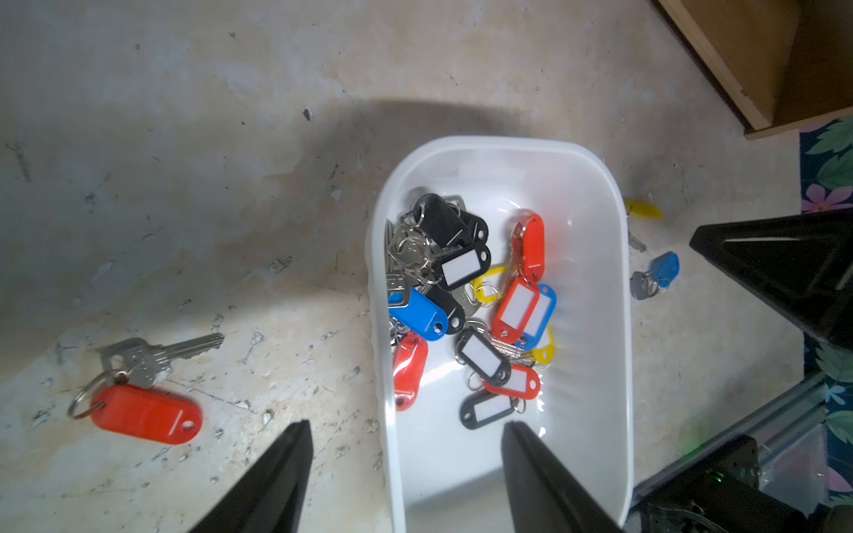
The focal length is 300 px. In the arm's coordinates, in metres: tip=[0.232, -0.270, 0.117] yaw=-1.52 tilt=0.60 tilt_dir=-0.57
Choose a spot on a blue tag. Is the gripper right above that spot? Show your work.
Blue tag: pixel (422, 315)
Spot straight below the gripper: (384, 389)
Error right in the picture ≈ 0.039 m
Error up in the picture ≈ 0.022 m
Picture right, in the arm's axes = (cos(yaw), sin(yaw)) = (cos(-1.52), sin(-1.52)) = (0.051, -0.999)
Picture up, in the arm's axes = (-sin(yaw), cos(yaw)) = (0.999, 0.051)
Move = error right · picture right + error up · picture up = 0.039 · (0.051, -0.999) + 0.022 · (0.999, 0.051) = (0.024, -0.038) m
Goal = tip + move = (0.232, -0.270) + (0.024, -0.038) = (0.256, -0.308) m
Length of the move = √(0.024² + (-0.038)²) = 0.045 m
Lined up (within 0.02 m)? 0.045 ≥ 0.02, so no
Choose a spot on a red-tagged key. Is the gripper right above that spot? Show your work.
Red-tagged key: pixel (140, 413)
Spot straight below the gripper: (384, 389)
Error right in the picture ≈ -0.109 m
Error up in the picture ≈ -0.018 m
Picture right, in the arm's axes = (cos(yaw), sin(yaw)) = (cos(-1.52), sin(-1.52)) = (0.051, -0.999)
Picture up, in the arm's axes = (-sin(yaw), cos(yaw)) = (0.999, 0.051)
Move = error right · picture right + error up · picture up = -0.109 · (0.051, -0.999) + (-0.018) · (0.999, 0.051) = (-0.024, 0.108) m
Goal = tip + move = (0.232, -0.270) + (-0.024, 0.108) = (0.208, -0.162) m
Length of the move = √((-0.024)² + 0.108²) = 0.111 m
Lined up (within 0.02 m)? 0.111 ≥ 0.02, so no
